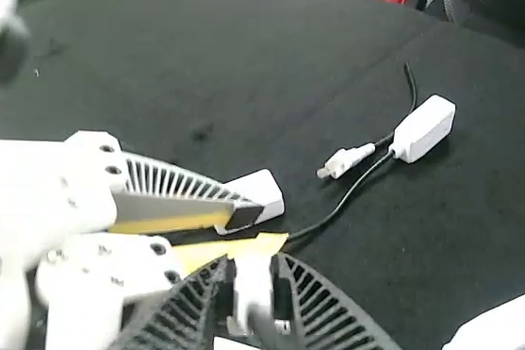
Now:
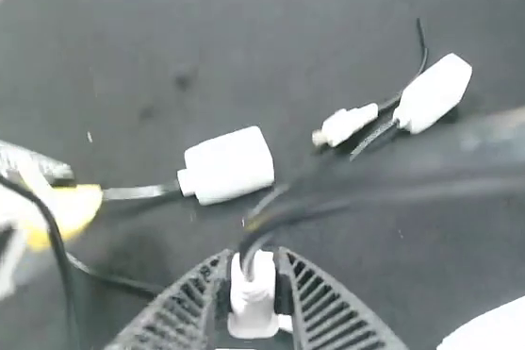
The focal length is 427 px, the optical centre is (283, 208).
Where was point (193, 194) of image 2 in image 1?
[212, 226]
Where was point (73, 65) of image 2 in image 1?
[106, 129]
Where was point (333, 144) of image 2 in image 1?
[336, 176]
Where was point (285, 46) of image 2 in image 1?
[288, 100]
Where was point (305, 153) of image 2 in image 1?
[312, 186]
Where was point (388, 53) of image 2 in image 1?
[380, 98]
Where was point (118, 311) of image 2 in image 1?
hidden
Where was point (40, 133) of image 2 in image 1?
hidden
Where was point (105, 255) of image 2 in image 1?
hidden
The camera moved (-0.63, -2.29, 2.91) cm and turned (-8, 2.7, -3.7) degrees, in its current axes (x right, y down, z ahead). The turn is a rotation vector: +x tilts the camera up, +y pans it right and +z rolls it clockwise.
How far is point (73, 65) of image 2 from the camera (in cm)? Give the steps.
Same point in image 1: (106, 129)
Lens distortion: small
Without the rotation = (106, 129) rotated by (8, -2.7, 3.7) degrees = (82, 50)
Parallax in y = 50 - 65 = -15 px
Pixels from centre = 50 - 208 = -158 px
Depth = (focal length * move down - pixels from centre * move ahead) / parallax = (427 * (-2.29) - (-158) * 2.91) / (-15) = (-977.83 - (-459.78)) / (-15) = -518.05 / (-15) = 34.5 cm
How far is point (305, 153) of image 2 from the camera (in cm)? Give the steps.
Same point in image 1: (312, 186)
Lens distortion: small
Without the rotation = (312, 186) rotated by (8, -2.7, 3.7) degrees = (295, 127)
Parallax in y = 127 - 153 = -26 px
Pixels from centre = 127 - 208 = -81 px
Depth = (focal length * move down - pixels from centre * move ahead) / parallax = (427 * (-2.29) - (-81) * 2.91) / (-26) = (-977.83 - (-235.71)) / (-26) = -742.12 / (-26) = 28.5 cm
